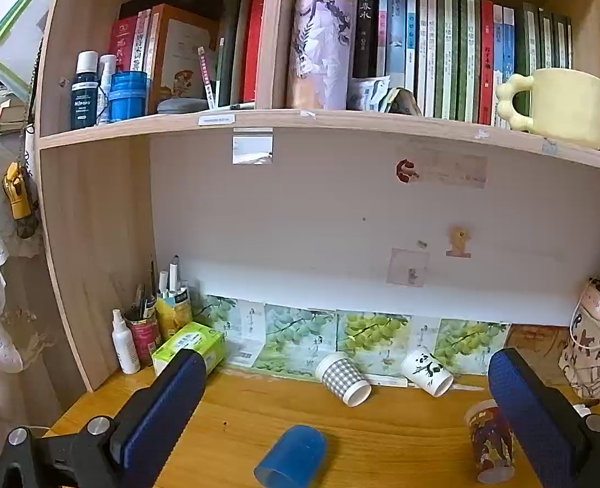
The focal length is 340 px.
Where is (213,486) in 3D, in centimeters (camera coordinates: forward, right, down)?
(36.6, -13.0, 32.3)

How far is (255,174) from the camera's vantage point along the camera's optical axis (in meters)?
0.628

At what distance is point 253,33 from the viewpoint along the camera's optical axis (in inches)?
16.23

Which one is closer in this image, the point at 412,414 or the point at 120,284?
the point at 412,414

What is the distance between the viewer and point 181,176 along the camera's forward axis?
2.180 feet

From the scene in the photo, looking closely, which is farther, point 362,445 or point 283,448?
point 362,445

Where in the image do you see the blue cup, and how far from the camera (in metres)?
(292,461), 0.361 metres

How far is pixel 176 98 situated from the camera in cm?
53.1

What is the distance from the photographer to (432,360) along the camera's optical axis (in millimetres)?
552

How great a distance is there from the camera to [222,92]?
46.5 centimetres

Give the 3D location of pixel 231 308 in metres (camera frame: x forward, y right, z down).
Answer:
(0.722, -0.152, 0.139)

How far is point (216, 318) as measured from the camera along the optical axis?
29.10 inches

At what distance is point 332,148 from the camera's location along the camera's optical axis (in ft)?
1.916

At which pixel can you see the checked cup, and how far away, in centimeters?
[343, 378], 53.0 centimeters

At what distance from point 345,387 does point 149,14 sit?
706mm

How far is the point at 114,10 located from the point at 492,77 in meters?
0.634

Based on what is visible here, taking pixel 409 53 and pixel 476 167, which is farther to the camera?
pixel 476 167

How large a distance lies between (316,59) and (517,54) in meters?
0.290

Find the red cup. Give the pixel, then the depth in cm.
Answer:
(489, 443), 35.9 cm

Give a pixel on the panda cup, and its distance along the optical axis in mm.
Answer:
(427, 371), 538 mm

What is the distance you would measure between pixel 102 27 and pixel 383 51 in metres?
0.482
